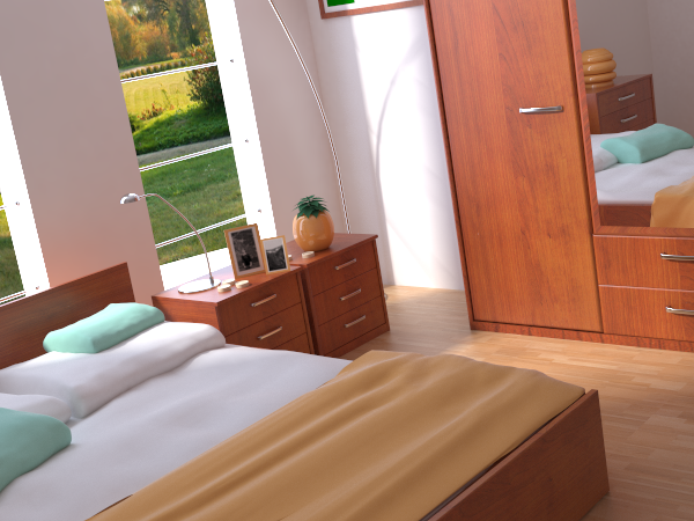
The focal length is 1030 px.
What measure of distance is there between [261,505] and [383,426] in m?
0.42

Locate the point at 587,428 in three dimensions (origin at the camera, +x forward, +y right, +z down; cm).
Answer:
(266, 63, 44)

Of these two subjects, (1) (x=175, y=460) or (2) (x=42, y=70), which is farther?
(2) (x=42, y=70)

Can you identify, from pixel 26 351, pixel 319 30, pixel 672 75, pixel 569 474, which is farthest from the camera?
pixel 319 30

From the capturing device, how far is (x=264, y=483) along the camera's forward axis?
2.41 metres

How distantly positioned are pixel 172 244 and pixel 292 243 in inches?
91.8

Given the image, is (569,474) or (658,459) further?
(658,459)

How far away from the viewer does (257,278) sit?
12.9 feet

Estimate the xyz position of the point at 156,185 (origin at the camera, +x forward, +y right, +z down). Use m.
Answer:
(6.48, -1.18, -0.47)

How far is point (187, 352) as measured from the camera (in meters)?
3.45

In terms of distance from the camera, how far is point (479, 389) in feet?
9.08

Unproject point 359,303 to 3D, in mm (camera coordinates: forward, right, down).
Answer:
(4281, 52, 180)

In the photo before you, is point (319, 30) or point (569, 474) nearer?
point (569, 474)

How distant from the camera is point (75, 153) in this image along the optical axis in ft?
13.3

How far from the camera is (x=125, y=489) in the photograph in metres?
2.60

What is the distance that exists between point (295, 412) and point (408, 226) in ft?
7.46

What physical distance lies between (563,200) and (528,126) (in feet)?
1.01

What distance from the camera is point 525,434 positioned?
2501 millimetres

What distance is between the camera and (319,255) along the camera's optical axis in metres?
4.13

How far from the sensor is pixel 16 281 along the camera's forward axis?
6.09 metres

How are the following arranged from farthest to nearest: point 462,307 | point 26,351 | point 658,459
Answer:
point 462,307 → point 26,351 → point 658,459

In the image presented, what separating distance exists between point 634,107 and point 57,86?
2164mm

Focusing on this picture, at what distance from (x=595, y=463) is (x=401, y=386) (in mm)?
557
